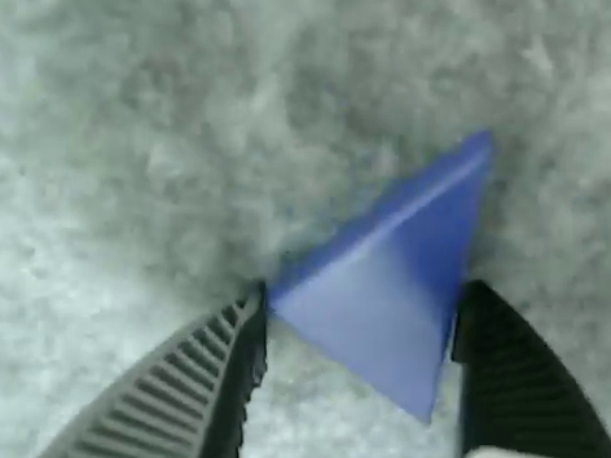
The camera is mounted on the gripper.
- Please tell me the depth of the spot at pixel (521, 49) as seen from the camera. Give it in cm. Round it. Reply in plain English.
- The range from the camera to the spot at pixel (521, 49) is 9 cm.
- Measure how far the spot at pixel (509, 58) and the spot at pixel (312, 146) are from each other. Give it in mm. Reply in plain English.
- The real-world distance between the spot at pixel (509, 58) and the spot at pixel (312, 146) is approximately 34 mm.
